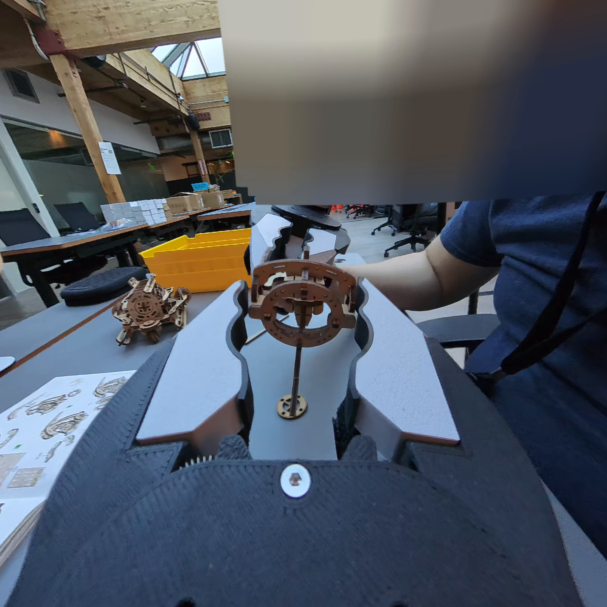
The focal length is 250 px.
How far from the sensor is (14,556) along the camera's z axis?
0.533ft

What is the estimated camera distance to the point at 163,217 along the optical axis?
129.19 inches

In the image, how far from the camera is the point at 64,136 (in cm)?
479.7

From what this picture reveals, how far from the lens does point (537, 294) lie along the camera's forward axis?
23.0 centimetres

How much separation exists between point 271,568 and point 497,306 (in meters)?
0.334

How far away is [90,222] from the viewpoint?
11.107 feet

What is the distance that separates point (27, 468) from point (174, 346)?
9.79 inches

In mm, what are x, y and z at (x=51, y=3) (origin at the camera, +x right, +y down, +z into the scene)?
(-3100, -3686, 3127)

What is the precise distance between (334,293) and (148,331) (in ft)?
1.175

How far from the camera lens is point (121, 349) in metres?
0.384

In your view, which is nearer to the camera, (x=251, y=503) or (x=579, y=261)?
(x=251, y=503)

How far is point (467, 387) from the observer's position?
73mm

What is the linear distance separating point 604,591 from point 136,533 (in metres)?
0.218

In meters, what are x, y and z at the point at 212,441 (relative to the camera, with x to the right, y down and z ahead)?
(-0.024, 0.036, 0.067)

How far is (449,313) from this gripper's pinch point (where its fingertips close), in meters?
1.920

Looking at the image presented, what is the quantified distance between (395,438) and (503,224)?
0.964 feet

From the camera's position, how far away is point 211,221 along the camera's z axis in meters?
1.843

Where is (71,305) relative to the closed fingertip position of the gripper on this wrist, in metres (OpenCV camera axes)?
(-0.534, 0.020, 0.433)

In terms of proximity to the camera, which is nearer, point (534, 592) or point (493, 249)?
point (534, 592)

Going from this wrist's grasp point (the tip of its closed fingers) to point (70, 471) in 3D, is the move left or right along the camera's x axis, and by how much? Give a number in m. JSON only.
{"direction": "left", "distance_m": 0.050}

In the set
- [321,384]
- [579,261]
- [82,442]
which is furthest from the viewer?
[321,384]

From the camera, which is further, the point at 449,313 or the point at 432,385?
the point at 449,313

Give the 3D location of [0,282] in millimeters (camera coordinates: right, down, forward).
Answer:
(-4230, -289, 3551)

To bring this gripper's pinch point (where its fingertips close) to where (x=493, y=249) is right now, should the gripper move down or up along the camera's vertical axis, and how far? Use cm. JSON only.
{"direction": "up", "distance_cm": 5.4}

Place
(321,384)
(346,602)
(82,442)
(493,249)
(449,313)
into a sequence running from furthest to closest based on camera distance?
(449,313) > (493,249) > (321,384) > (82,442) > (346,602)

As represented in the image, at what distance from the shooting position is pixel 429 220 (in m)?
2.871

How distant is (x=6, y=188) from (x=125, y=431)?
5952mm
